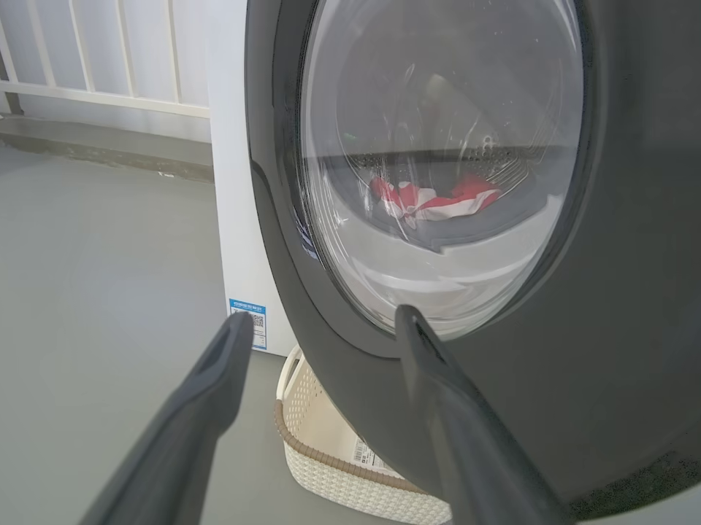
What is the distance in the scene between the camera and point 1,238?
832mm

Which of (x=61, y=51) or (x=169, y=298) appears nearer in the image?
(x=169, y=298)

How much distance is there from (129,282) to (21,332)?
0.674ft

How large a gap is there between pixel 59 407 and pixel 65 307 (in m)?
0.25

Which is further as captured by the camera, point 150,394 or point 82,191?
point 82,191

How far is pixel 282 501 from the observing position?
457 mm

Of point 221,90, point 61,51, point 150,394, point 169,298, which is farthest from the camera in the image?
point 61,51

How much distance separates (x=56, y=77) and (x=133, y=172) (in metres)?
0.38

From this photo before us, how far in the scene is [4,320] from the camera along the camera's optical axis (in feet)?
2.06

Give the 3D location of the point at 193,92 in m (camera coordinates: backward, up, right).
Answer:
(-1.062, 0.522, -0.480)

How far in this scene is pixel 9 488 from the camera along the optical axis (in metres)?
0.41

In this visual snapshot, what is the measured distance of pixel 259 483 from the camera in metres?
0.47

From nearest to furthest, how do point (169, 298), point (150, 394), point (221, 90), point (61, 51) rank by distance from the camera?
point (221, 90), point (150, 394), point (169, 298), point (61, 51)

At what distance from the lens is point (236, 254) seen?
1.733 feet

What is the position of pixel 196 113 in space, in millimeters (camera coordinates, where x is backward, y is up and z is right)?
(-1073, 460, -475)

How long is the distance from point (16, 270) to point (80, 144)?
576mm

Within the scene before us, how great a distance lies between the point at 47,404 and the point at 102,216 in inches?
24.50

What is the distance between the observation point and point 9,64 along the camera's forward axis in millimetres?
1081

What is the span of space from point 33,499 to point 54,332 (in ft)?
1.03

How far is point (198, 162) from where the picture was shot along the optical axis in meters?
1.11

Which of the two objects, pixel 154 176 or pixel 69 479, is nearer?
pixel 69 479

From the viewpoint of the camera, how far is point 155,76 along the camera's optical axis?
3.446 feet

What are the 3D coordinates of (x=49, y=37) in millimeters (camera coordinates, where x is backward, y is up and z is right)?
(-1025, 706, -941)
